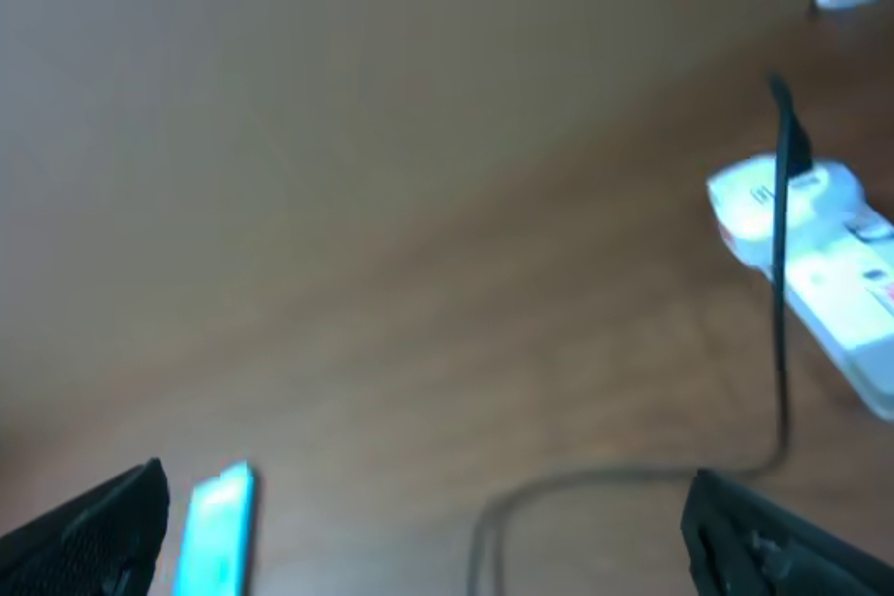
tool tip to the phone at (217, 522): 41.9 cm
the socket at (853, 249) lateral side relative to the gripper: right
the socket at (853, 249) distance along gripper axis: 21.3 cm
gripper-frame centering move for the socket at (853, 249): right: 23.8 cm / down: 2.9 cm
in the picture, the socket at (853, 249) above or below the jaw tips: above
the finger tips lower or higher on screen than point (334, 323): lower
